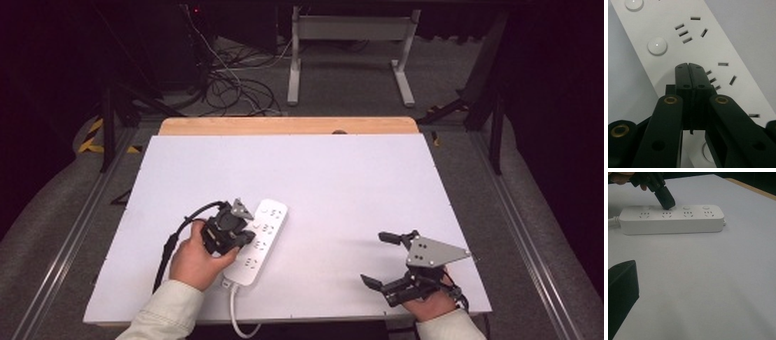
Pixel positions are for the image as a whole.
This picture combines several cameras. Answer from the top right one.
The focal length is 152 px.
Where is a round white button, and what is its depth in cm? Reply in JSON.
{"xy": [656, 47], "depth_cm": 11.2}
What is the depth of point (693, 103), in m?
0.077
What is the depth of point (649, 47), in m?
0.112
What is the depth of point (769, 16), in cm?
15.1
